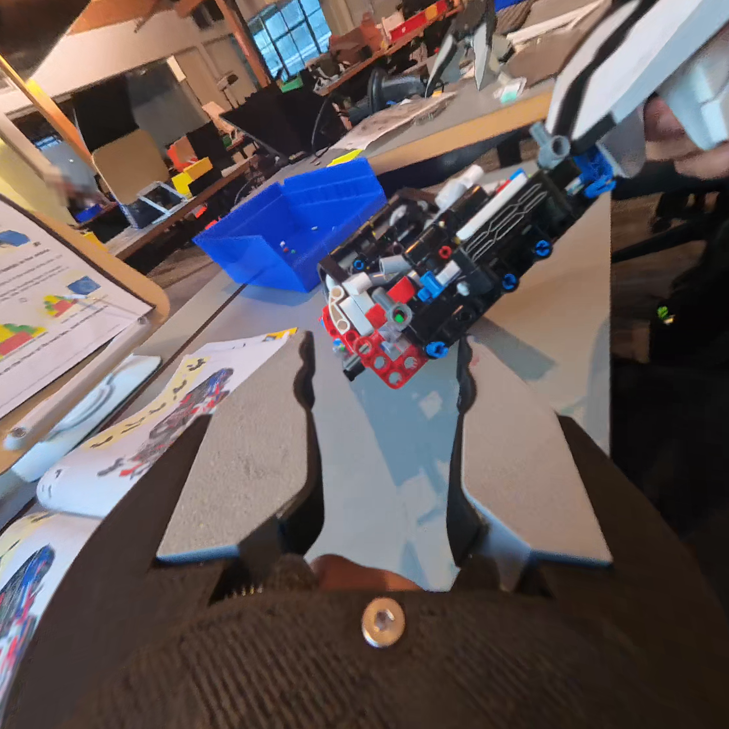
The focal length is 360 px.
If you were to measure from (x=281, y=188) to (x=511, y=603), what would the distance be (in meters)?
0.824

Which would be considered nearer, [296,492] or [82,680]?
[82,680]

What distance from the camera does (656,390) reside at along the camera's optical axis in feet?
0.973

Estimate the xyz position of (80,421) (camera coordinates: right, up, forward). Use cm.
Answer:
(-41.2, -8.3, 56.1)

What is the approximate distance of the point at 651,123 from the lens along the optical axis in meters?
0.172

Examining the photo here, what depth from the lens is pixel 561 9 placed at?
88.0 centimetres

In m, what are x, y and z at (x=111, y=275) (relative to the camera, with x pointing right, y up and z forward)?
(-0.367, 0.130, 0.561)

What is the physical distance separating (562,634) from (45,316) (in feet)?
2.063

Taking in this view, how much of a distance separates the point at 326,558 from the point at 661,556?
0.183m

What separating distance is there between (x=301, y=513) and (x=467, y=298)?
103 millimetres

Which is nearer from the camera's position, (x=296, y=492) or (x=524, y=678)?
(x=524, y=678)

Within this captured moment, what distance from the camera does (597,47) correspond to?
0.489 feet

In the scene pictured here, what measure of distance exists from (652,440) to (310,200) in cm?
66.5

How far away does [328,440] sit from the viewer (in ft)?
1.003

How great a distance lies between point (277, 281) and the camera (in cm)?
58.1

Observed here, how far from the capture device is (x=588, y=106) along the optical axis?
12.5cm

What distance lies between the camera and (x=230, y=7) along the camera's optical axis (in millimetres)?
4679

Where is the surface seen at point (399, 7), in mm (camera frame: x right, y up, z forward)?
(492, 4642, 4765)

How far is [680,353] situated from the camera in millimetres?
736

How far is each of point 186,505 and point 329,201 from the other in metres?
0.677
